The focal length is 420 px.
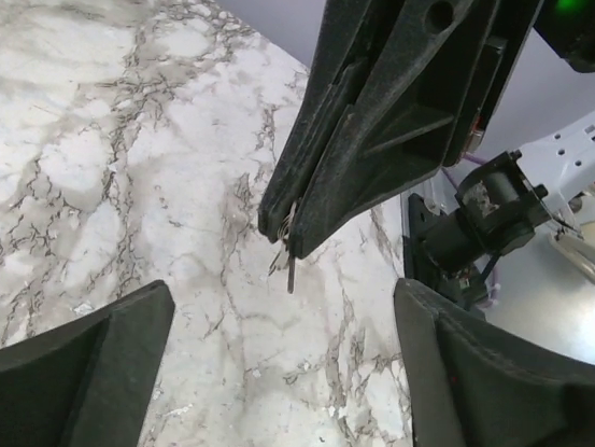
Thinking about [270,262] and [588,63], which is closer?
[588,63]

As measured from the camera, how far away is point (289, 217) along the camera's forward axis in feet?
0.431

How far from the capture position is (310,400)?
31.1 centimetres

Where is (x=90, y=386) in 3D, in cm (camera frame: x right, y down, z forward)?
(-4.5, 3.5, 9.1)

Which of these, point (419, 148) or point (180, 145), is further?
point (180, 145)

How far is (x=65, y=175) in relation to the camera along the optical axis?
1.008ft

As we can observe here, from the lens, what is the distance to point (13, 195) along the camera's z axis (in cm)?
27.6

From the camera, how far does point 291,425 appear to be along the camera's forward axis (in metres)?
0.291

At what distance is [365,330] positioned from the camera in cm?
38.7

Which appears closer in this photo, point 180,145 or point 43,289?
point 43,289

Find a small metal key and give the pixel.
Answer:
(286,257)

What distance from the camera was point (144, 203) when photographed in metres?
0.332

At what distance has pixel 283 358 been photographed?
1.051ft

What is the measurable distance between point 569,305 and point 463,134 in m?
0.662

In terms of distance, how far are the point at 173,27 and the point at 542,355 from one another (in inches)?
20.89

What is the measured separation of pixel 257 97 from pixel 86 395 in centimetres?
46.6

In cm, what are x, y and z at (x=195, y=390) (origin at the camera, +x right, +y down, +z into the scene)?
(-6.6, 10.7, 26.8)

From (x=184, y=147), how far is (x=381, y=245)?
24.0cm
